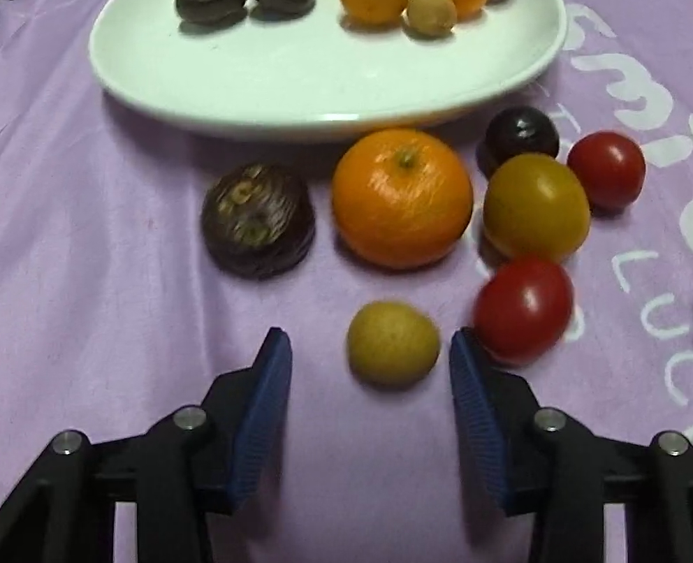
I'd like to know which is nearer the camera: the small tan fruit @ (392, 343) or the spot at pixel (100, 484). the spot at pixel (100, 484)
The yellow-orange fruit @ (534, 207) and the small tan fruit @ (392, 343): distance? about 2.2 inches
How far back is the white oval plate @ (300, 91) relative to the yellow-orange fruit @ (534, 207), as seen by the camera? about 2.3 inches
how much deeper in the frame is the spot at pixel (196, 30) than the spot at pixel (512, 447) about 5.1 inches
